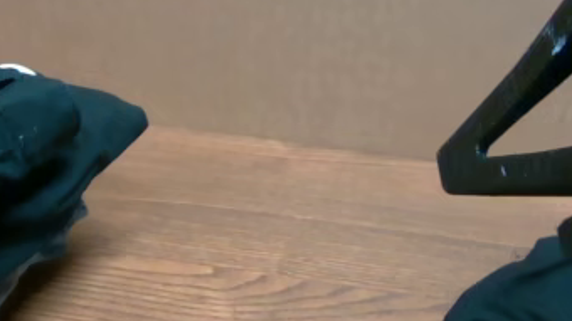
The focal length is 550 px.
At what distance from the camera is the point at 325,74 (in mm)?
596

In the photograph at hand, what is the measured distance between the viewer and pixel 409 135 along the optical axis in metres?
0.613

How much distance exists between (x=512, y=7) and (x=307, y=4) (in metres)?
0.203

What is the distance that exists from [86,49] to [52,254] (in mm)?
316

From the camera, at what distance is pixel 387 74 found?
23.20 inches

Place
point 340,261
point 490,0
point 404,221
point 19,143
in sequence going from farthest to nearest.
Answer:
point 490,0 > point 404,221 > point 340,261 > point 19,143

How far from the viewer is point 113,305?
1.158ft

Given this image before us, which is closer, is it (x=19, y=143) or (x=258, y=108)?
(x=19, y=143)

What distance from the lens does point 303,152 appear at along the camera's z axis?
0.606m

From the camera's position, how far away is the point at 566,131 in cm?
59.2

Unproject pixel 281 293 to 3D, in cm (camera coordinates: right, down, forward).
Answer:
(-0.3, 9.4, 38.0)

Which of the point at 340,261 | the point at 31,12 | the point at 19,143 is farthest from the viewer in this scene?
the point at 31,12

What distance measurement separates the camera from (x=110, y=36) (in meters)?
0.606

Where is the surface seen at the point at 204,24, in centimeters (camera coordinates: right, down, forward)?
(-8.5, -14.1, 58.9)

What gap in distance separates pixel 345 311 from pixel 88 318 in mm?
169

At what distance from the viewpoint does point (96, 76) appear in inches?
24.70

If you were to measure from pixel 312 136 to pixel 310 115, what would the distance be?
2.6 centimetres

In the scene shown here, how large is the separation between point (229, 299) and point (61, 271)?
0.399ft

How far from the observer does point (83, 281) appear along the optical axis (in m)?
0.372

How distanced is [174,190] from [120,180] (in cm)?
5.4

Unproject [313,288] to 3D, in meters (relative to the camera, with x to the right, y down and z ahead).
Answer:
(0.020, 0.093, 0.389)

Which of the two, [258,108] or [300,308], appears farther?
[258,108]

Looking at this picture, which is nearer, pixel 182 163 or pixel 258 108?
pixel 182 163
